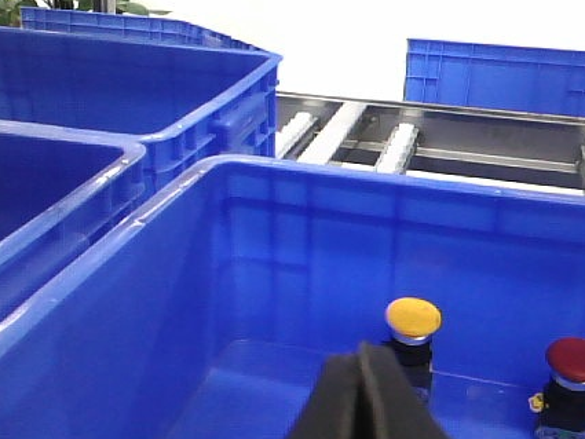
Report the point-to-point distance between the spot seen at (571, 390) and the spot seen at (413, 333). 10.0 cm.
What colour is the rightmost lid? Dark red
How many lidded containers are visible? There are two lidded containers visible.
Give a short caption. Lidded containers in a blue bin
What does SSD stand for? Solid-state drive
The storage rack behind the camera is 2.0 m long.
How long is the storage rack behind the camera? 2.0 m
Which has the larger distance to the camera, the spot seen at (413, 333) or pixel (395, 158)? Pixel (395, 158).
What's the front-to-back distance from pixel (556, 326) to pixel (394, 113), relative to the camera? 60.2 cm.
